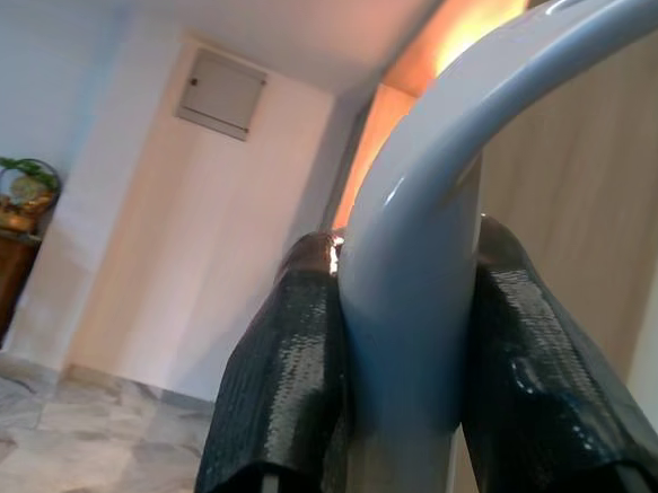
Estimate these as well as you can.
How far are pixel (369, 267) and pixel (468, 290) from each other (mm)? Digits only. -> 15
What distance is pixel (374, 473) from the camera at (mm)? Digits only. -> 78
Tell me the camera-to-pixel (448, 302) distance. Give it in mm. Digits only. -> 65
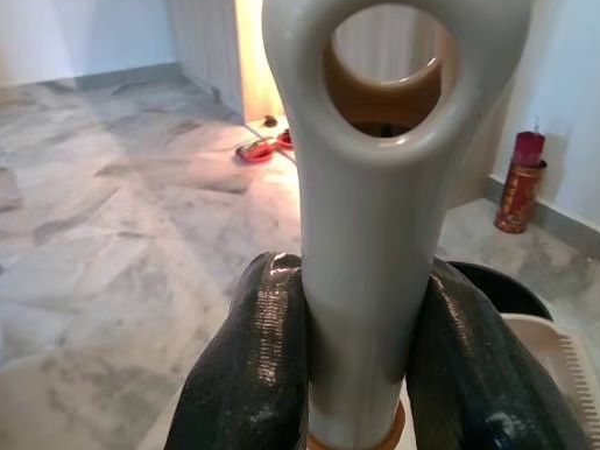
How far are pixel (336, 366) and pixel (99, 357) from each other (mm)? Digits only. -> 1100
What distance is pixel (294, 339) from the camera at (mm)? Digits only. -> 68
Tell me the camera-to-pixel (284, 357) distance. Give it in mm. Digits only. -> 64
